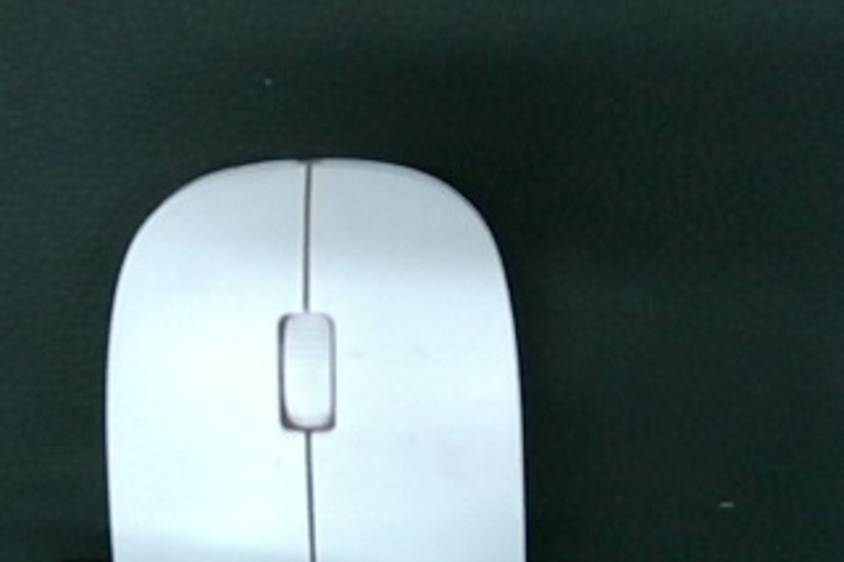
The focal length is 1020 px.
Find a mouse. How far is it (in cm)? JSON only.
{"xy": [316, 432], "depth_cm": 13.4}
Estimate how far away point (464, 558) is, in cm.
13.9
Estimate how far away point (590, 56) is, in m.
0.147
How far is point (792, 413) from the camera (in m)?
0.157
